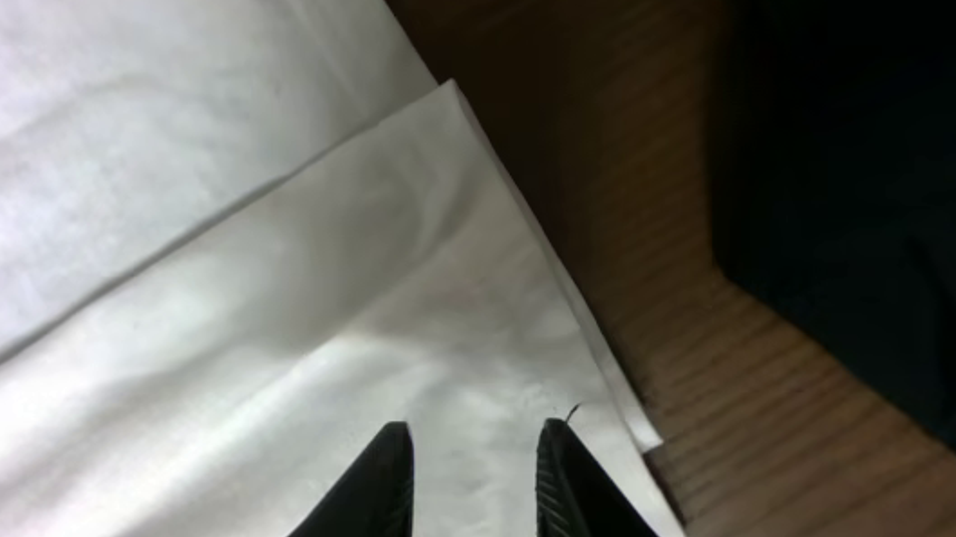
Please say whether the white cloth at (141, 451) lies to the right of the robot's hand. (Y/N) N
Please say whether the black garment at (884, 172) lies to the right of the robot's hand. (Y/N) Y
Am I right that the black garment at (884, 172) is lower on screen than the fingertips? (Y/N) N
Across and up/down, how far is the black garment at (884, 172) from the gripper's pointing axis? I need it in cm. 8 to the right, then 4 up
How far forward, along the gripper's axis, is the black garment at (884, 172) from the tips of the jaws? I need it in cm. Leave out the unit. 3
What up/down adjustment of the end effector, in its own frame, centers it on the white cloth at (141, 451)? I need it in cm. 3 down
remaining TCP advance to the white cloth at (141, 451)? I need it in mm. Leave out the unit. 39
